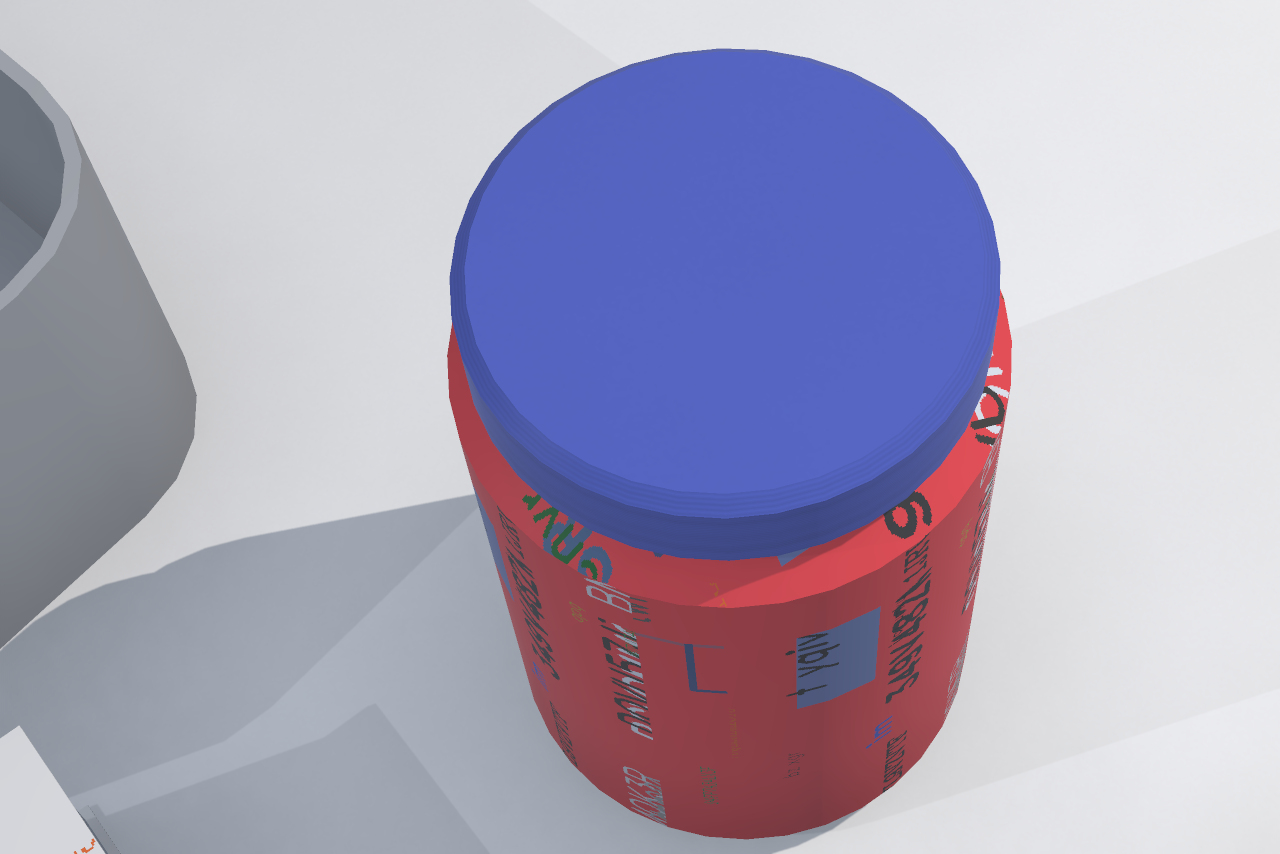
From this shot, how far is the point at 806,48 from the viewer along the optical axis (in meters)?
0.411

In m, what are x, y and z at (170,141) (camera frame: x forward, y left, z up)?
(0.410, 0.085, 0.052)

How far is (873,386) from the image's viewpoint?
0.820ft

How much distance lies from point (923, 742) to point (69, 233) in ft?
0.471

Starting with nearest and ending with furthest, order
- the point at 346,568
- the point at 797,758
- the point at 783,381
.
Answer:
1. the point at 783,381
2. the point at 797,758
3. the point at 346,568

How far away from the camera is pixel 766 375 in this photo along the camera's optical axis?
0.825ft

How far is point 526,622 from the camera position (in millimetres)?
302

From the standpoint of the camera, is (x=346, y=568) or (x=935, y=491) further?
(x=346, y=568)

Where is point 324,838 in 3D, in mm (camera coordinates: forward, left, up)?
(347, 48, -63)

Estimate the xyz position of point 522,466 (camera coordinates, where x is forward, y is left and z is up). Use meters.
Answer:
(0.258, 0.013, -0.004)

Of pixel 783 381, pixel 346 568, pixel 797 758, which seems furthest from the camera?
pixel 346 568

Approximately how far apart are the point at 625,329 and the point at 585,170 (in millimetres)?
22

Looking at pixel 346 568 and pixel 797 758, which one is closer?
pixel 797 758

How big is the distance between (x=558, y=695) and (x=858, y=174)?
9.3 cm

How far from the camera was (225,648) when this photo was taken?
36.3 cm

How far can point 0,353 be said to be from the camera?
0.318 m

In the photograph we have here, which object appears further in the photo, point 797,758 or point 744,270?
point 797,758

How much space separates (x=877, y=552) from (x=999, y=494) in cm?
11.0

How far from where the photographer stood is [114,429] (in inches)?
13.88

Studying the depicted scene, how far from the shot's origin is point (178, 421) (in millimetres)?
373

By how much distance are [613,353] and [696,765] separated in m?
0.078

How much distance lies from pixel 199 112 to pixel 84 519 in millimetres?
89

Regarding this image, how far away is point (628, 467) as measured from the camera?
0.247m
